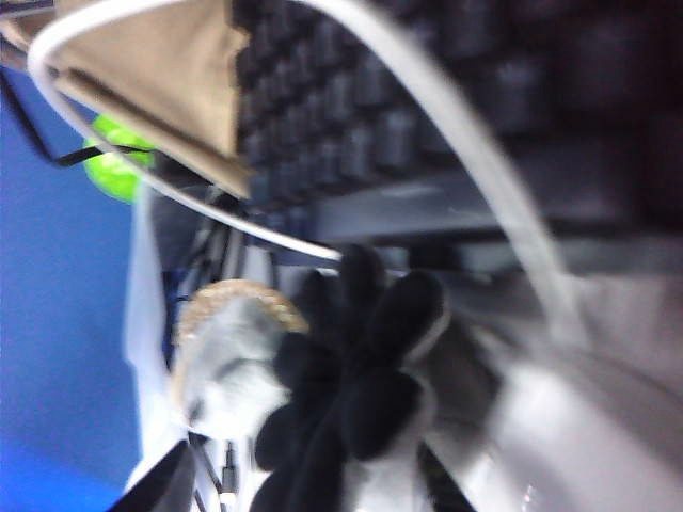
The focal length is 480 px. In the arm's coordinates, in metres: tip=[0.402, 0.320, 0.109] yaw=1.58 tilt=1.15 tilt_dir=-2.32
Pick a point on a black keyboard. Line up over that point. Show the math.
Black keyboard: pixel (574, 80)
Where the gripper would land: (348, 437)
Error right in the picture ≈ 0.043 m
Error up in the picture ≈ 0.066 m
Picture right, in the arm's axes = (cos(yaw), sin(yaw)) = (cos(1.58), sin(1.58)) = (-0.009, 1.000)
Picture up, in the arm's axes = (-sin(yaw), cos(yaw)) = (-1.000, -0.009)
Move = error right * picture right + error up * picture up = 0.043 * (-0.009, 1.000) + 0.066 * (-1.000, -0.009) = (-0.066, 0.042) m
Goal = tip + move = (0.402, 0.320) + (-0.066, 0.042) = (0.336, 0.362) m
Distance to move = sqrt((-0.066)^2 + 0.042^2) = 0.078 m
Lined up already (within 0.02 m)? 0.078 >= 0.02, so no
